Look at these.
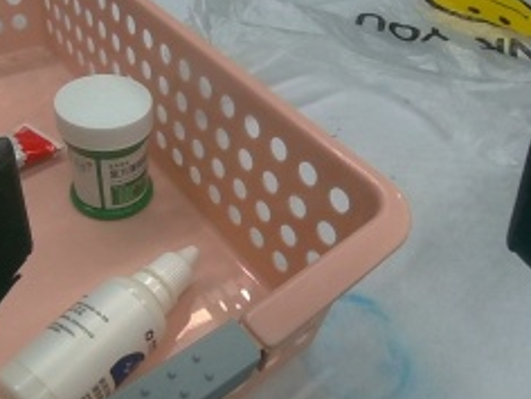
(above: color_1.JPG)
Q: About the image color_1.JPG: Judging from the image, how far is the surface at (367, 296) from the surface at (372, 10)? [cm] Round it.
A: About 30 centimetres
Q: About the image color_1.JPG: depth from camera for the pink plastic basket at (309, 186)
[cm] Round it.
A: About 17 centimetres
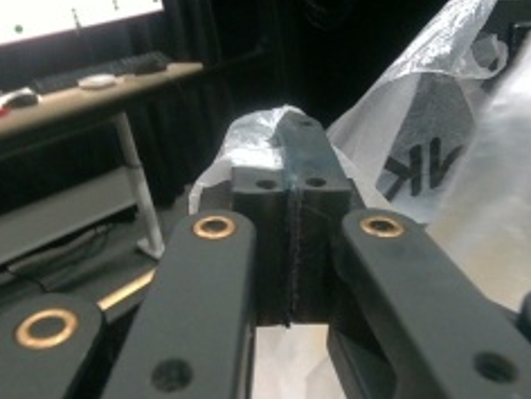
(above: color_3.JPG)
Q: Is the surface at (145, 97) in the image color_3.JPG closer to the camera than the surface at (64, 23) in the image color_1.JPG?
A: No
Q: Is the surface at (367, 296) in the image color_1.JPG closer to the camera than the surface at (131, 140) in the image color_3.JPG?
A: Yes
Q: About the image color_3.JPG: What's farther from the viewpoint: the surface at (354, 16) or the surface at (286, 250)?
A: The surface at (354, 16)
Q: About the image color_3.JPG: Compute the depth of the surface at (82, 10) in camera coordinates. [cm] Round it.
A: About 147 centimetres
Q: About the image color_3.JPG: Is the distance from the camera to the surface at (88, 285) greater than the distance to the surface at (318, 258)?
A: Yes
